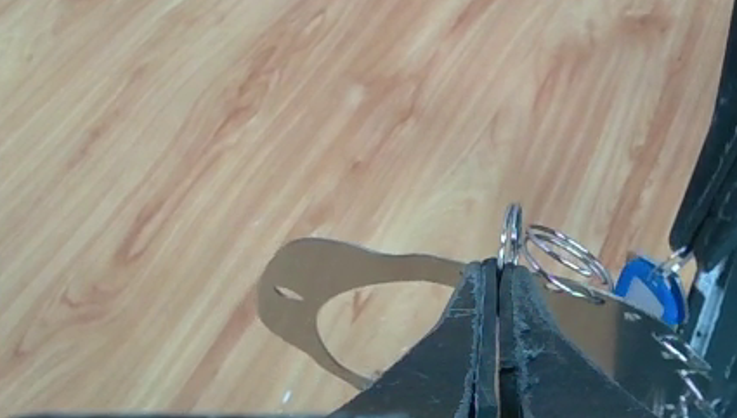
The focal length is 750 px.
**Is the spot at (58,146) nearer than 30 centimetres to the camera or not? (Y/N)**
N.

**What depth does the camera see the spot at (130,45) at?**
Approx. 63.5 centimetres.

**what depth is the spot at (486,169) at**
Approx. 56.3 centimetres.

